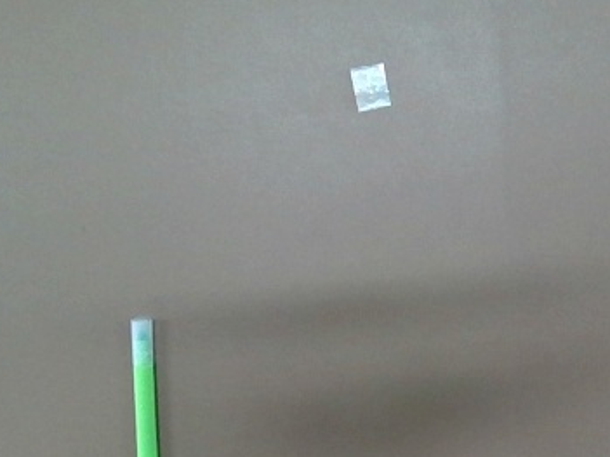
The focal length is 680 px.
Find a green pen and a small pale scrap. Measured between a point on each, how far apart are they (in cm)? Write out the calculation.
Green pen: at (141, 325), depth ~ 50.9 cm
Small pale scrap: at (369, 79), depth ~ 46.8 cm
Difference across the image ~ 24.4 cm
Depth difference = 50.9 - 46.8 = 4.1 cm
Straight-line distance = sqrt(difference across the image**2 + depth difference**2) = sqrt(24.4**2 + 4.1**2) = 24.7 cm
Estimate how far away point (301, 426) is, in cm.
53.4
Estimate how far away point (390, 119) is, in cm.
47.5
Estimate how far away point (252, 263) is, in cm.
50.2
